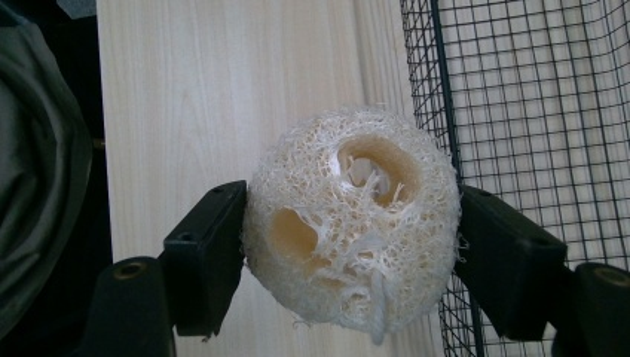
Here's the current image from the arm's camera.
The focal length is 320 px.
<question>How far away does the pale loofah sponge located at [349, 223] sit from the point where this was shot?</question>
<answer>Around 79 mm.</answer>
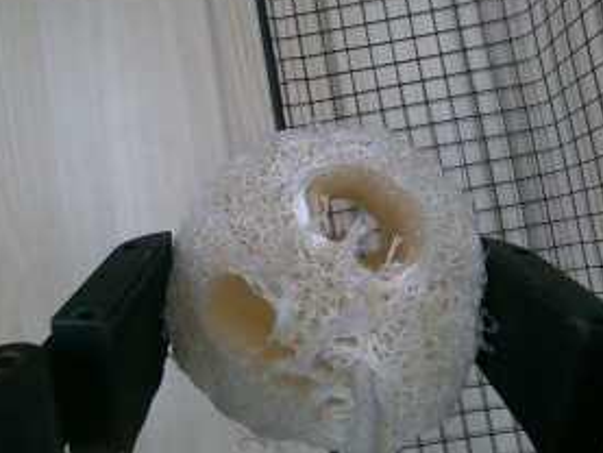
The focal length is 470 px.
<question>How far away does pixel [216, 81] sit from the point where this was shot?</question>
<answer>Around 274 mm.</answer>
